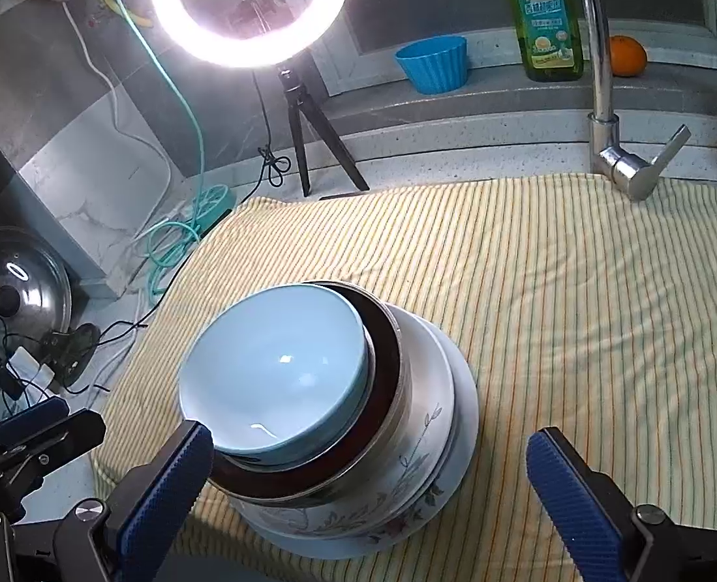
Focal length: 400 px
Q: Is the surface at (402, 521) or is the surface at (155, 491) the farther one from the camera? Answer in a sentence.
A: Measured from the camera, the farther of the surface at (402, 521) and the surface at (155, 491) is the surface at (402, 521).
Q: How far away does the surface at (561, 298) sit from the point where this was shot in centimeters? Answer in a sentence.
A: The distance between the lens and the surface at (561, 298) is 30.5 cm.
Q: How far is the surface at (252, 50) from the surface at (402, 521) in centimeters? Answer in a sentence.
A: In the real scene, the surface at (252, 50) and the surface at (402, 521) are separated by 53.8 cm, point to point.
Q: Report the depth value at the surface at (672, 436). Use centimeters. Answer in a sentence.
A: The surface at (672, 436) appears at a camera distance of 19.9 cm.
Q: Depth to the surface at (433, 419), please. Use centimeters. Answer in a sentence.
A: The surface at (433, 419) has a depth from the camera of 24.5 cm.
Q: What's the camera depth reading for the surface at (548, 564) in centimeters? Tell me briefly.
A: The surface at (548, 564) sits 18.4 cm from the camera.
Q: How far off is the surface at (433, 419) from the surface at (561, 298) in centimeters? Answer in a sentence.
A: The distance separating the surface at (561, 298) and the surface at (433, 419) is roughly 15.5 cm.
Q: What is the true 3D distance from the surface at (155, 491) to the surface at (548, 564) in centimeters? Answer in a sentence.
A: Measured point to point, the surface at (155, 491) and the surface at (548, 564) are 23.1 cm apart.
